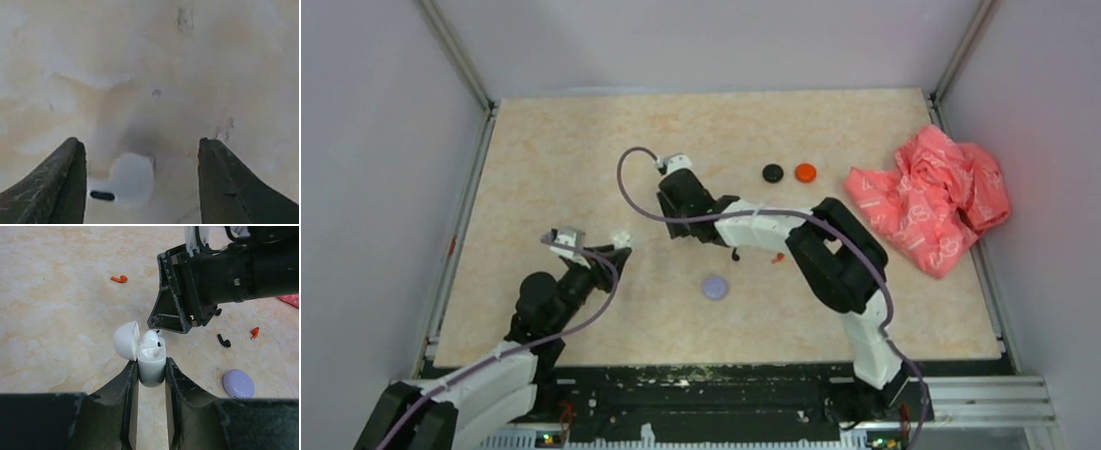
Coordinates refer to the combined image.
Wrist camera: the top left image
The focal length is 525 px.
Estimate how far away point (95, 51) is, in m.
0.168
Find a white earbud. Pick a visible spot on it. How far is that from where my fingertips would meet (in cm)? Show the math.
Where the fingertips would meet: pixel (145, 148), depth ≈ 14.9 cm
White earbud: pixel (128, 181), depth ≈ 17.0 cm
Ahead = object depth − fingertip depth = 17.0 − 14.9 = 2.1 cm
Right of the fingertips ≈ -0.6 cm
Down from the fingertips ≈ 1.4 cm
Total distance = √(ahead² + right² + down²) = √(2.1² + (-0.6)² + 1.4²) = 2.6 cm
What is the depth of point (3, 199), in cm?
9.7
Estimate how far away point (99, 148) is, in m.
0.170
